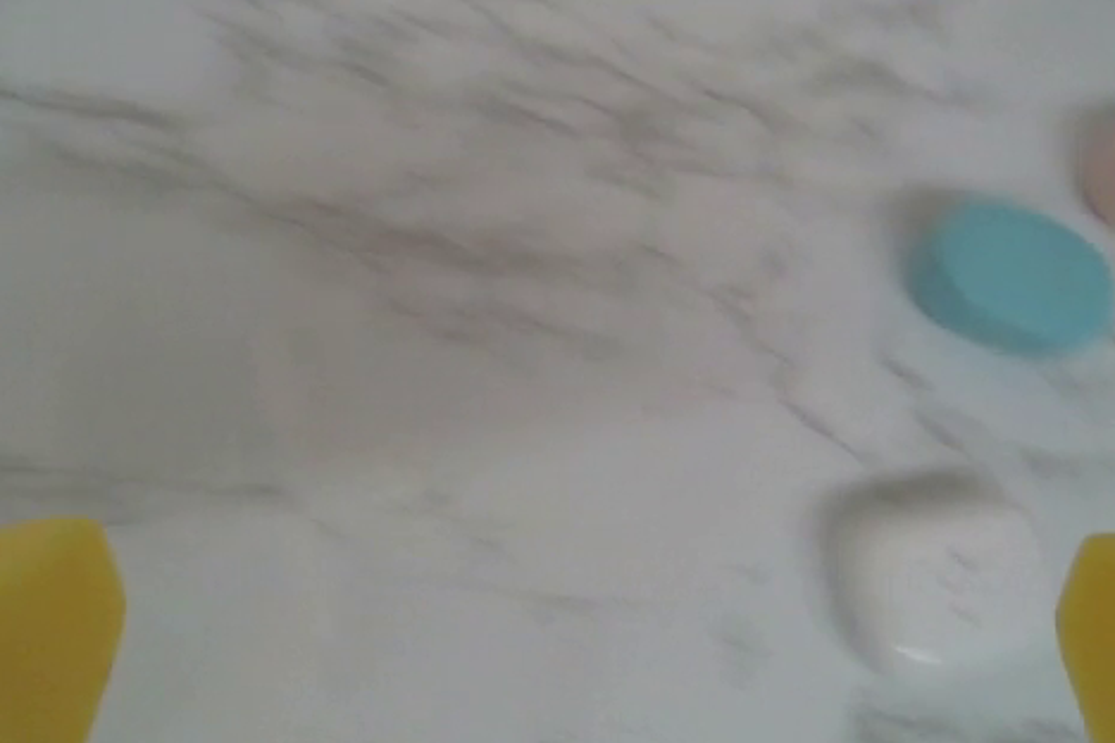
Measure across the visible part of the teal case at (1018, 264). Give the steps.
Physical size: about 4.3 cm
Edge pixels: (986, 346), (1038, 216)
Size in the image = sqrt((1038 - 986)^2 + (346 - 216)^2) = 140 px
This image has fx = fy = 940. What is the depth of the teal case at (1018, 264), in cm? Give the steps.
Depth = focal length * physical size / size in the image = 940 * 4.3 / 140 = 28.9 cm
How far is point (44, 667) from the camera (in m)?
0.086
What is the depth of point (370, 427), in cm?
24.7
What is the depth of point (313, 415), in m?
0.245
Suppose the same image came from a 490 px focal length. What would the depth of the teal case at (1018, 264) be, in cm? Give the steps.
Depth = focal length * physical size / size in the image = 490 * 4.3 / 140 = 15.1 cm
